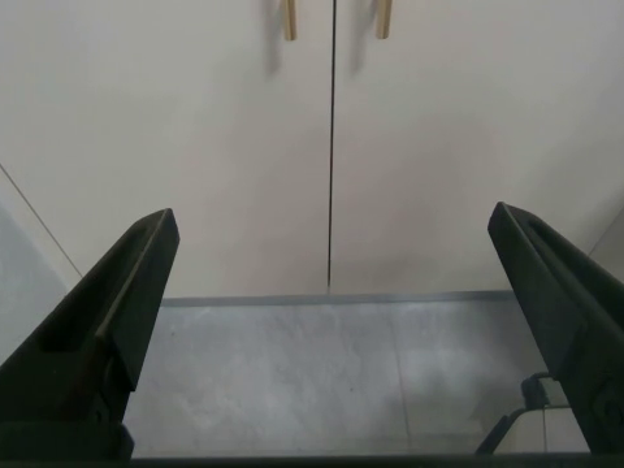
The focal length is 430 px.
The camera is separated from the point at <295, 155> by 460 mm.
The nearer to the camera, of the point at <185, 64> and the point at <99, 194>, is the point at <185, 64>.
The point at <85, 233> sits 550 mm from the camera.
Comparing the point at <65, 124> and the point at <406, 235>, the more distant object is the point at <406, 235>.
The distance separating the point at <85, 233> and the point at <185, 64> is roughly 292 mm.
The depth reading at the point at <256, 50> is 373 mm.
